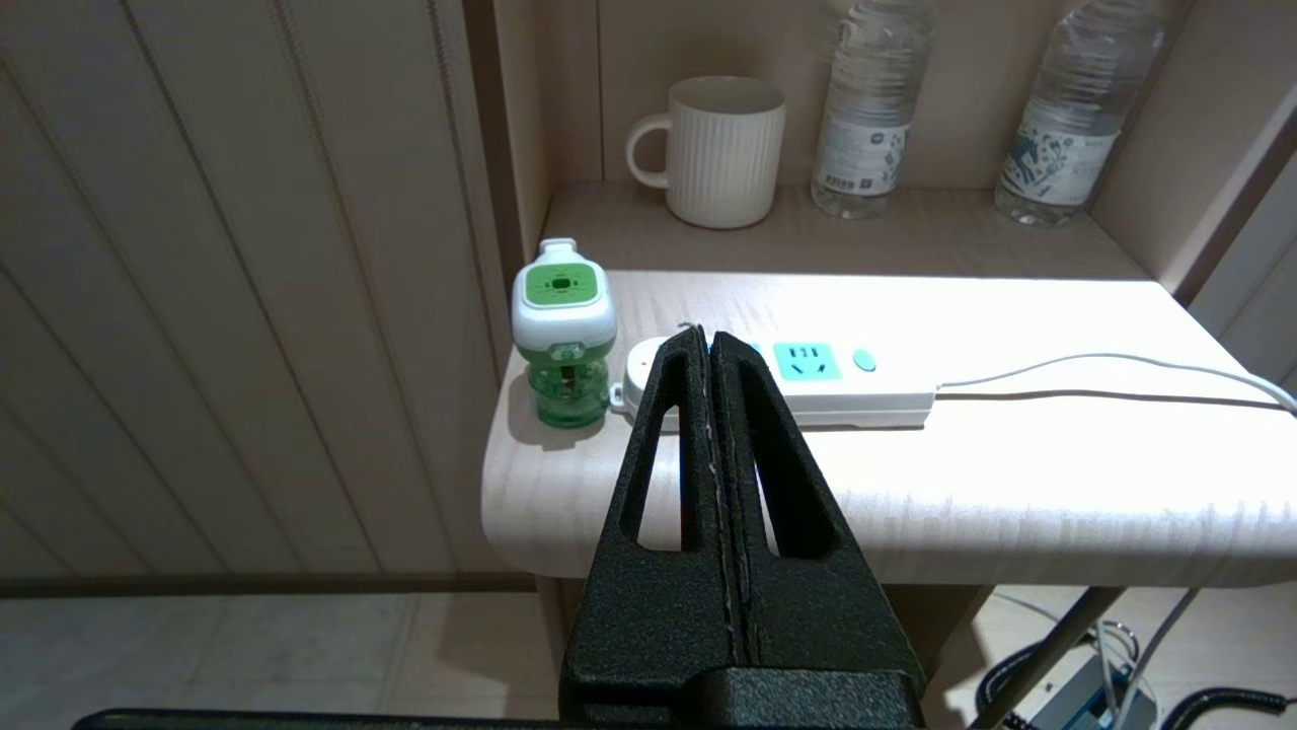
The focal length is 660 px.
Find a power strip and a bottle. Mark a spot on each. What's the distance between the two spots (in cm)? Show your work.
Power strip: pixel (848, 386), depth: about 35.6 cm
Bottle: pixel (1105, 42), depth: about 46.0 cm
Difference in the image plane: about 31.8 cm
Depth difference = 46.0 - 35.6 = 10.4 cm
Distance = sqrt(difference in the image plane^2 + depth difference^2) = sqrt(31.8^2 + 10.4^2) = 33.5 cm
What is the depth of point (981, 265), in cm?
50.1
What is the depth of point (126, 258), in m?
0.71
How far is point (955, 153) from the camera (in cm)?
57.8
